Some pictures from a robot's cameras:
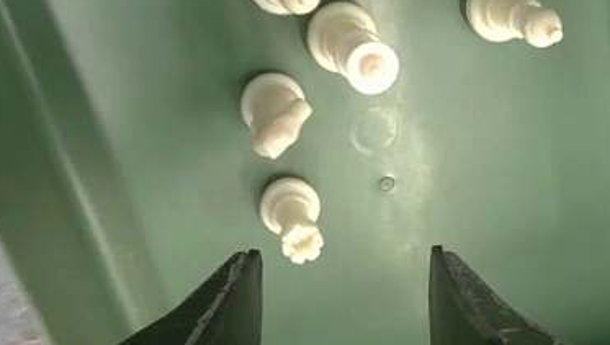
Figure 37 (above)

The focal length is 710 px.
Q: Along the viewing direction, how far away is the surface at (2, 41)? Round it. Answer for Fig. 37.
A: 0.18 m
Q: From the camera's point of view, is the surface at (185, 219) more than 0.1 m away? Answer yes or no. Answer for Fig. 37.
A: Yes
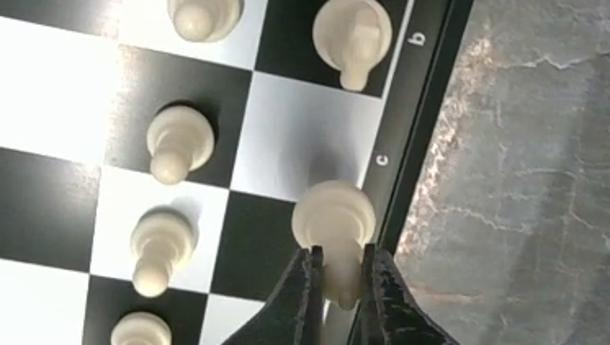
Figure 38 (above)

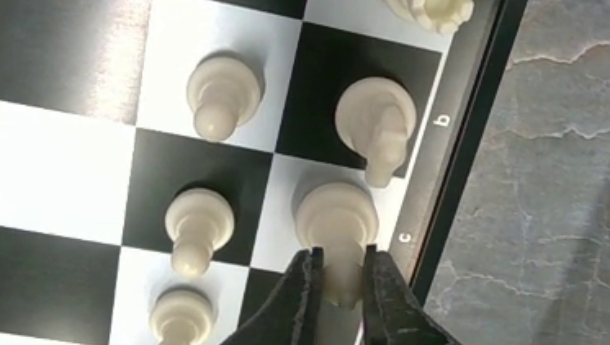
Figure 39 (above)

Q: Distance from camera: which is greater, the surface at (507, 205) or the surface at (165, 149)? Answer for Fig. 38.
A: The surface at (507, 205)
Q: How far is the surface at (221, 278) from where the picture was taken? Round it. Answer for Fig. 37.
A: 0.12 m
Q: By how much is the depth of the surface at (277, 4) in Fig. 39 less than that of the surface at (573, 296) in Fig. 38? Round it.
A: 0.07 m
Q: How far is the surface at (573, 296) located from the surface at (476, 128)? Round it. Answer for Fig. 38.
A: 0.07 m
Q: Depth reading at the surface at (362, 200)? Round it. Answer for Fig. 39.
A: 0.17 m
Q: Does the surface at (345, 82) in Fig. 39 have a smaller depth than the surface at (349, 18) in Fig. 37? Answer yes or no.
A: Yes
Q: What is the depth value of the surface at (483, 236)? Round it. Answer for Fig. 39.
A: 0.19 m
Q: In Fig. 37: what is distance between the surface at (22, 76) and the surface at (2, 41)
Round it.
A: 0.01 m
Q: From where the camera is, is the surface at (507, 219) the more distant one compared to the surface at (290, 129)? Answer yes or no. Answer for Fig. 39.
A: Yes
